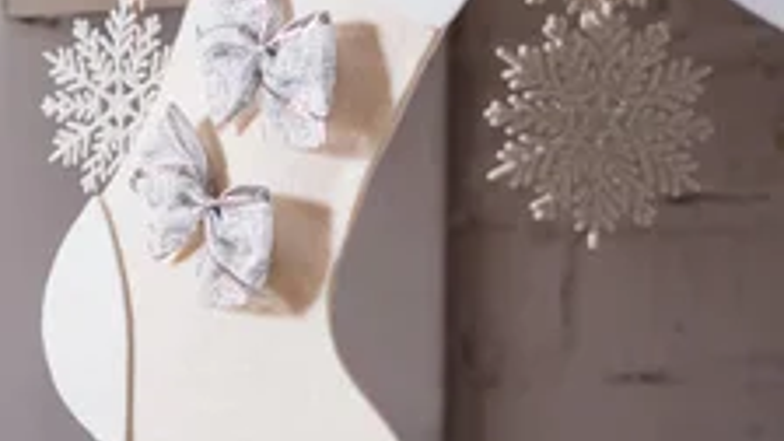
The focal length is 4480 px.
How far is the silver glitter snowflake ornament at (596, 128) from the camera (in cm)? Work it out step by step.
Opposite edges: (593, 18), (593, 247)
Physical size ≈ 7.8 cm
Apparent size = 247 − 18 = 229 px
Depth = focal length × physical size ÷ apparent size = 4480 × 7.8 ÷ 229 = 152.6 cm
